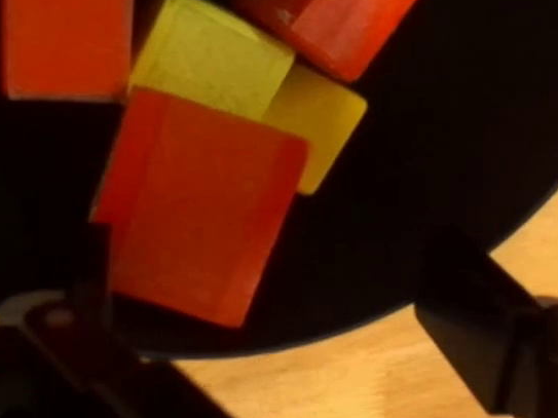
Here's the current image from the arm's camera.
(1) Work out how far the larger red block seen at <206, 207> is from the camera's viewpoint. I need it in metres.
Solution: about 0.16 metres
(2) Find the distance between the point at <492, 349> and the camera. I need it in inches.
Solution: about 6 inches
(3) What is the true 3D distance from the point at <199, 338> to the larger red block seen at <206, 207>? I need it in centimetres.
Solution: about 3 centimetres
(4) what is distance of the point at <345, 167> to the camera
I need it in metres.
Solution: about 0.20 metres
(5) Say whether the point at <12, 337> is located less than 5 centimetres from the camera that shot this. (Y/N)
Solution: N
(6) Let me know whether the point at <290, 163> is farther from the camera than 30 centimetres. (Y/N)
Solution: N
